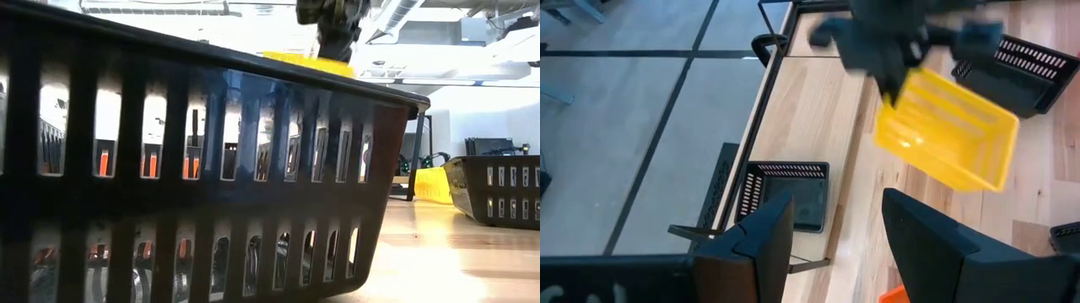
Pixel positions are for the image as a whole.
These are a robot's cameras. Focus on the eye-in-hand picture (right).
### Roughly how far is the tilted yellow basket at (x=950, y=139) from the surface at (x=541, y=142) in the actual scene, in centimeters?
~319.5 cm

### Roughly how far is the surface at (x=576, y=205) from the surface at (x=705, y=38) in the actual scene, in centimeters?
~156.6 cm

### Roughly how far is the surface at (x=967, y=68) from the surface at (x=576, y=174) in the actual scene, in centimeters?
~262.2 cm

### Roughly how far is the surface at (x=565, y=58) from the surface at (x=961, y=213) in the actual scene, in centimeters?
~371.2 cm

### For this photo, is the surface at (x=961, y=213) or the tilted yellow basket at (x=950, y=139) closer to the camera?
the tilted yellow basket at (x=950, y=139)

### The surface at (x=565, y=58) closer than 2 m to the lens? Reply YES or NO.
NO

